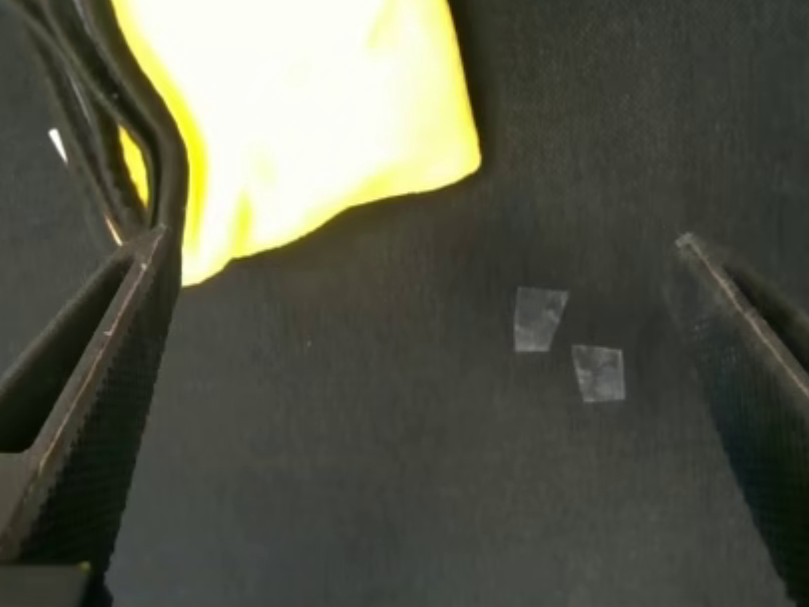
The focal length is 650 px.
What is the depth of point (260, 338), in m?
0.292
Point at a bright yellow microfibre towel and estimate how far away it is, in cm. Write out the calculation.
Location: (284, 16)
Opposite edges: (166, 99), (450, 25)
Size in the image = √((450 − 166)² + (99 − 25)²) = 293 px
True size ≈ 9.8 cm
Distance = focal length × true size ÷ size in the image = 650 × 9.8 ÷ 293 = 21.7 cm
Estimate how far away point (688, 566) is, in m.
0.297
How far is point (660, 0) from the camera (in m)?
0.235
